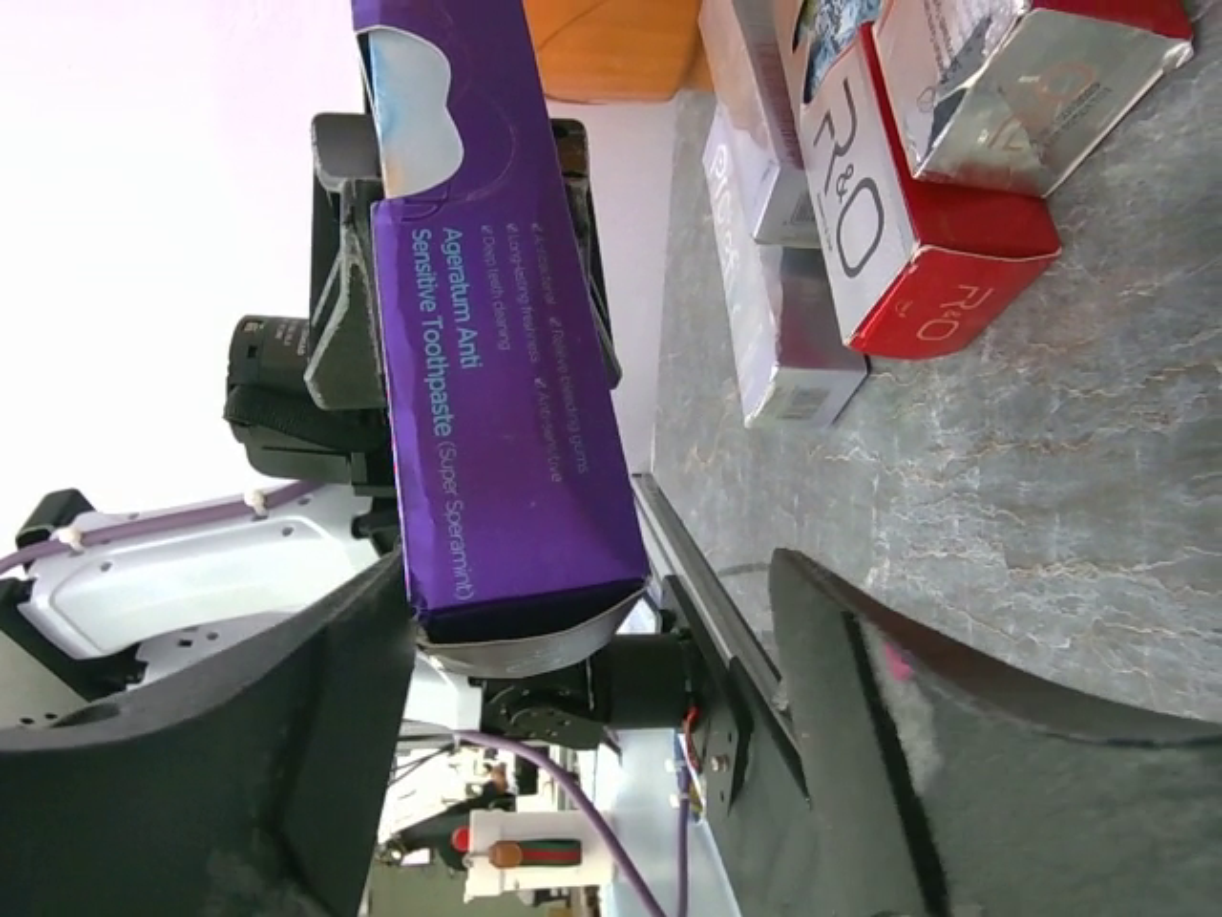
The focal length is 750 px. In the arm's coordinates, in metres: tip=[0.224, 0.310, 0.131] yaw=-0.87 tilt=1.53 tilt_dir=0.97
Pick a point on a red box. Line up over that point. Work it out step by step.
Red box: at (927, 258)
Where the gripper would land: (1128, 583)
Offset right in the image ≈ 0.010 m (as if seen from straight overhead; perspective puts the point's pixel left of the landing spot)
Offset up in the image ≈ 0.080 m
Image right, in the arm's axes = (cos(yaw), sin(yaw)) = (cos(-0.87), sin(-0.87)) = (0.645, -0.764)
Image up, in the arm's axes = (-sin(yaw), cos(yaw)) = (0.764, 0.645)
Move = offset right · image right + offset up · image up = 0.010 · (0.645, -0.764) + 0.080 · (0.764, 0.645) = (0.068, 0.044) m
Target = tip + move = (0.224, 0.310) + (0.068, 0.044) = (0.292, 0.354) m
Distance to move = √(0.068² + 0.044²) = 0.081 m
Already lined up (within 0.02 m)? 0.081 ≥ 0.02, so no
